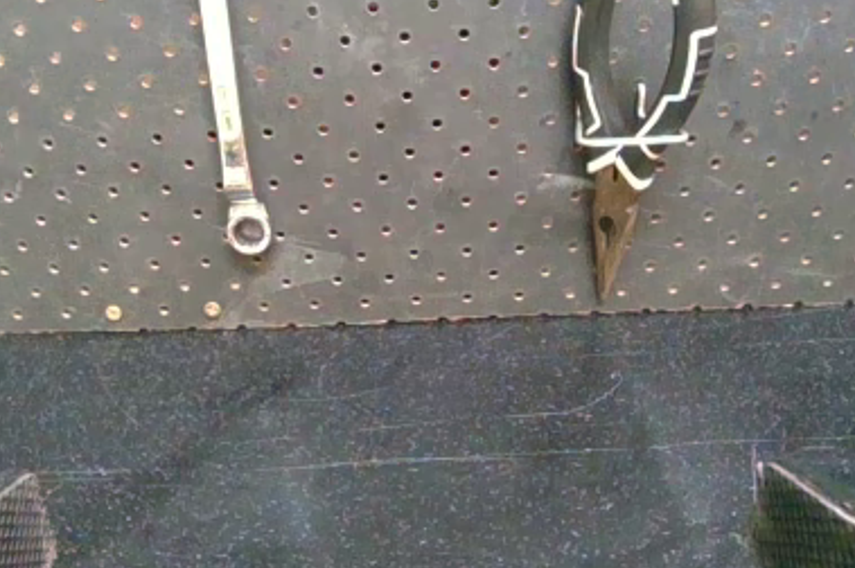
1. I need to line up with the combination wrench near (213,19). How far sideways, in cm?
left 8.6
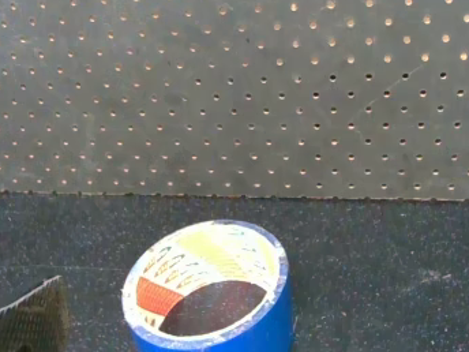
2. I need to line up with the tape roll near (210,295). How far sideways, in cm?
left 4.4
